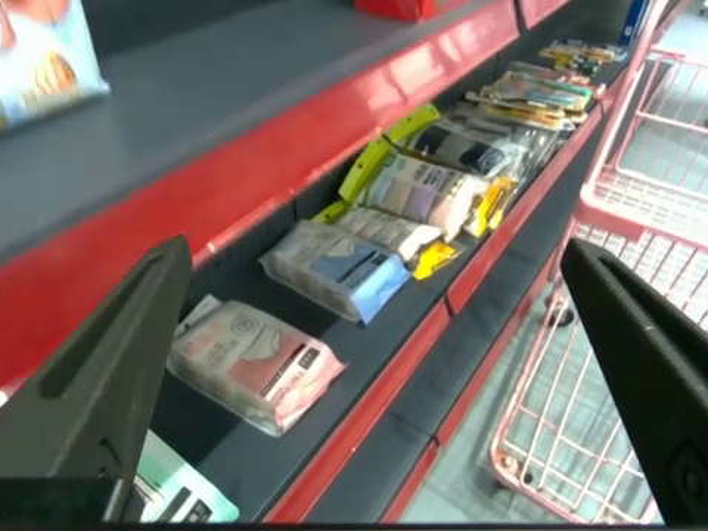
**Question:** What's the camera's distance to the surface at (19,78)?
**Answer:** 22.5 centimetres.

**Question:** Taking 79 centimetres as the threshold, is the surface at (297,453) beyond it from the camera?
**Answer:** Nope.

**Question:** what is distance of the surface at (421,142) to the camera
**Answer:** 91.5 centimetres.

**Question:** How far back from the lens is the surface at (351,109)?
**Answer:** 29.7 centimetres.

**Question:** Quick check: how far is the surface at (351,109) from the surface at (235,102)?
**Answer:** 7.6 centimetres.

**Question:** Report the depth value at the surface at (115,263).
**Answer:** 19.5 centimetres.

